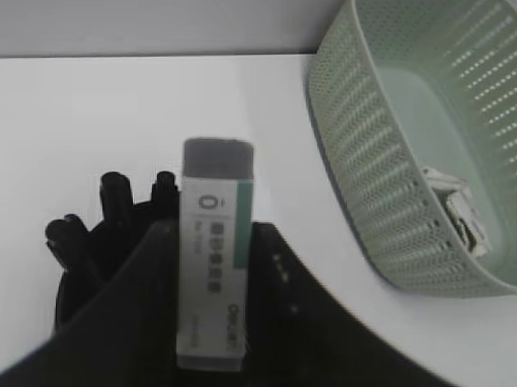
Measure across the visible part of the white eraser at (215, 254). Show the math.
Real size ≈ 1.4 cm
Endpoints: (179, 253), (248, 256)
Size in the image = √((248 - 179)² + (256 - 253)²) = 69 px
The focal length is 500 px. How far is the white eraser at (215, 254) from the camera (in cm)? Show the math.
Depth = focal length · real size / size in the image = 500 · 1.4 / 69 = 10.1 cm
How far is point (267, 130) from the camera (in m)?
0.358
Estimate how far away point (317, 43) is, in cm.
39.1
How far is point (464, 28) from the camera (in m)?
0.372
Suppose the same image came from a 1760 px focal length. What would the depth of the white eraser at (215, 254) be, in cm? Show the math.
Depth = focal length · real size / size in the image = 1760 · 1.4 / 69 = 35.7 cm
